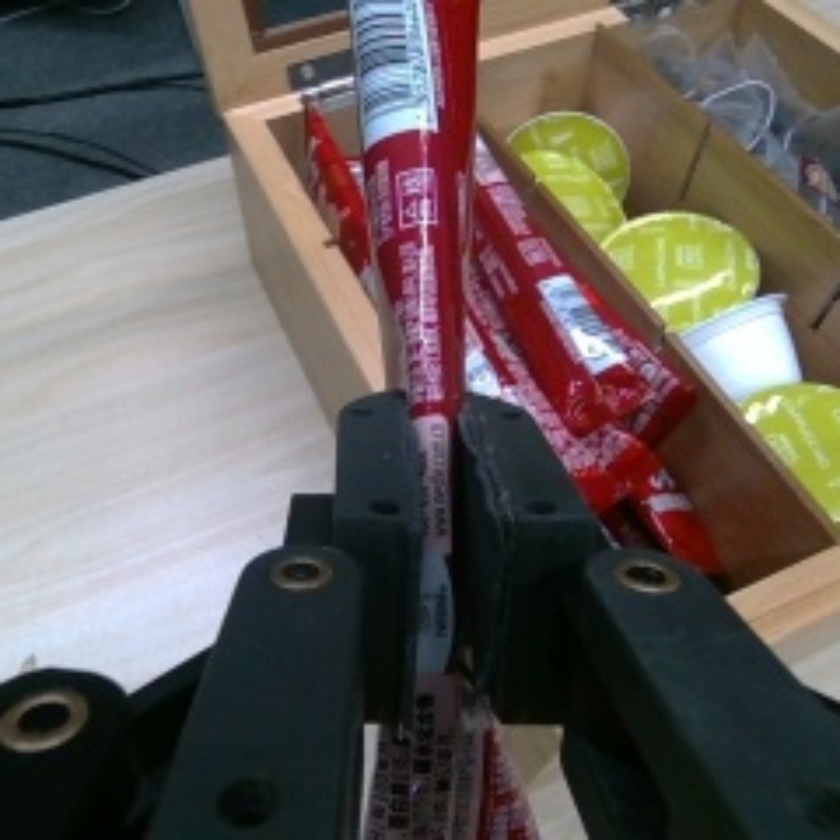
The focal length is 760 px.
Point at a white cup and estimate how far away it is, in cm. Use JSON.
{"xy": [743, 348], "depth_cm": 22.8}
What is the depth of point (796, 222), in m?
0.23
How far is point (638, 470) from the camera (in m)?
0.20
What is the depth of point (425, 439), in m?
0.10
